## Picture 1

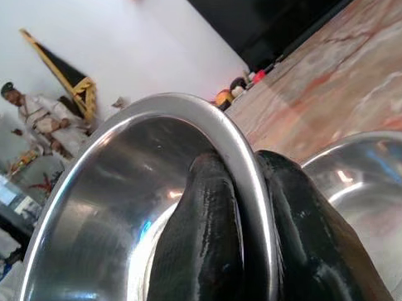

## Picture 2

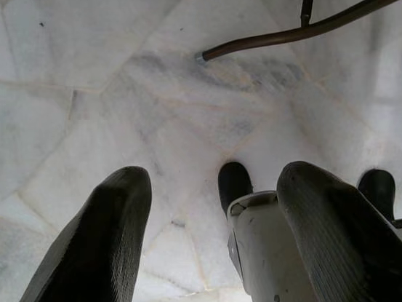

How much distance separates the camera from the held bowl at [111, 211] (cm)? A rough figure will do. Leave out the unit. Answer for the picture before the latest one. 16
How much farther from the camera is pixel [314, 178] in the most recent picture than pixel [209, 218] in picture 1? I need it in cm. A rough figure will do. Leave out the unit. 2
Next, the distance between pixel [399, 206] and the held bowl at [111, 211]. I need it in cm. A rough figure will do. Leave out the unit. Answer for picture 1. 20
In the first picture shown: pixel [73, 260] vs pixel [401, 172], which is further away pixel [401, 172]
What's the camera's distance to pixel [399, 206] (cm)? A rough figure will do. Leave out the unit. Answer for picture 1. 23
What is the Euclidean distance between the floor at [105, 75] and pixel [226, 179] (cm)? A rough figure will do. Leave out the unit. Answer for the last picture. 37
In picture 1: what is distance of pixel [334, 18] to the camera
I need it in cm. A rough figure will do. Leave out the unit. 83
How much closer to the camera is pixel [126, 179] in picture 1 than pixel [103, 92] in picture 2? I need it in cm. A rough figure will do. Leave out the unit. 53
